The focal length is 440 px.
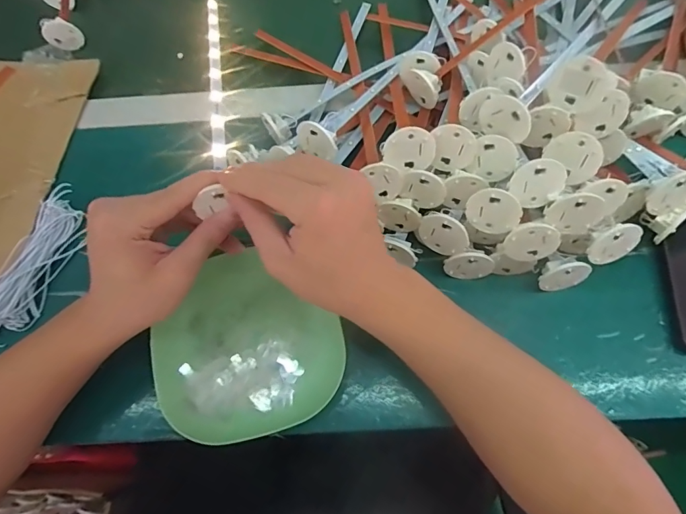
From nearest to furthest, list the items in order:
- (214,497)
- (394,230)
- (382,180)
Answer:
1. (382,180)
2. (394,230)
3. (214,497)

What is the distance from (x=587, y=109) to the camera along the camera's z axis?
31.4cm

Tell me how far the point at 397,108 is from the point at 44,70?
0.414 metres

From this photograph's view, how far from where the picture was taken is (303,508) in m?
0.605

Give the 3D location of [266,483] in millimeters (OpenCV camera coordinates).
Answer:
(-105, 311, 601)

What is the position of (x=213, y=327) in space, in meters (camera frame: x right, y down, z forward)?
(-0.107, 0.059, 0.364)

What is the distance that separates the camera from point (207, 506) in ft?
1.964

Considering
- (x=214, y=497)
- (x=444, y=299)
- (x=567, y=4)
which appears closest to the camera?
(x=444, y=299)

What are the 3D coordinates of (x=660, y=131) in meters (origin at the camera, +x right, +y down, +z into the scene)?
(0.278, -0.110, 0.377)

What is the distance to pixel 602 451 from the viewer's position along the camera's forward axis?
256mm

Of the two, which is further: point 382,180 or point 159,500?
point 159,500

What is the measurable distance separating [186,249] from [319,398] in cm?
14.0

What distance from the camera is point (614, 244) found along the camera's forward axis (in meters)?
0.315

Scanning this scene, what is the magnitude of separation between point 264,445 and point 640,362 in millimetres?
472

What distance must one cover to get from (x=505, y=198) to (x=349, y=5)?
34.1 cm

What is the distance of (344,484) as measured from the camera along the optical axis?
24.08 inches

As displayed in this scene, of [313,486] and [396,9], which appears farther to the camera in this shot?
[313,486]

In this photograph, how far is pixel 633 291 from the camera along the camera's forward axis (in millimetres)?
355

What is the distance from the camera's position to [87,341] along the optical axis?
11.46 inches

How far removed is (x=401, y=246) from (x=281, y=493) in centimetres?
44.0

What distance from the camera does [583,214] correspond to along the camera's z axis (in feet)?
0.989

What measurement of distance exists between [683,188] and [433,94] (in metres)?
0.203

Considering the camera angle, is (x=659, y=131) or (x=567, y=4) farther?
(x=567, y=4)
